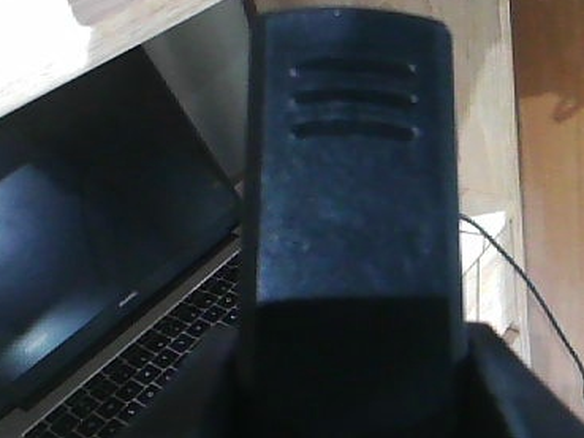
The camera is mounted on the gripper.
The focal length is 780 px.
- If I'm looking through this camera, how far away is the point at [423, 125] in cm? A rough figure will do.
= 10
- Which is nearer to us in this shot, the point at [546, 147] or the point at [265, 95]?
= point at [265, 95]
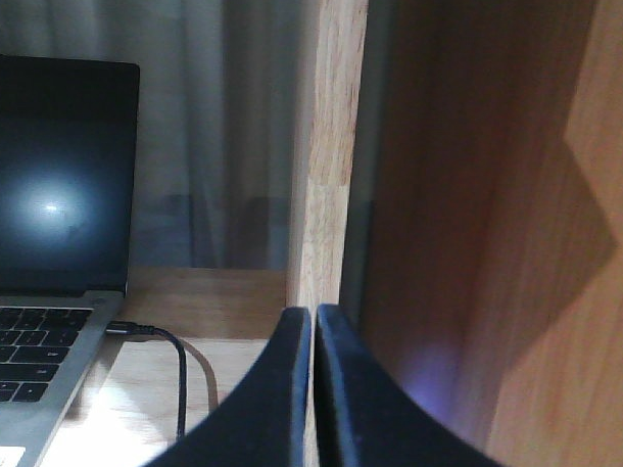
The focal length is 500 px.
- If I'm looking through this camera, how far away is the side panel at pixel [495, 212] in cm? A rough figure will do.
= 38
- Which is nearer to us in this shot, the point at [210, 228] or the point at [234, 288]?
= point at [234, 288]
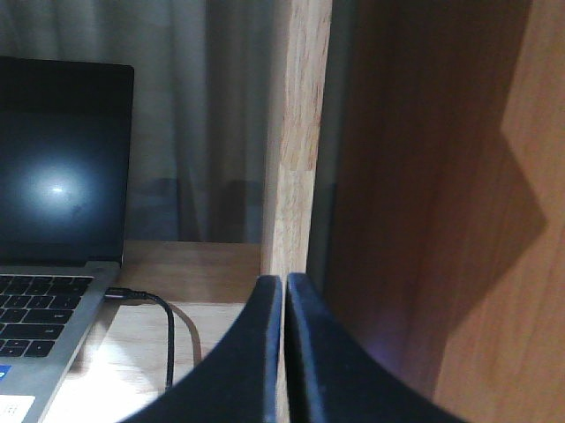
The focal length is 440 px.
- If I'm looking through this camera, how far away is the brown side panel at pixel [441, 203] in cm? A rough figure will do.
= 41
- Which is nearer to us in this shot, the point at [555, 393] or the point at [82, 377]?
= point at [555, 393]
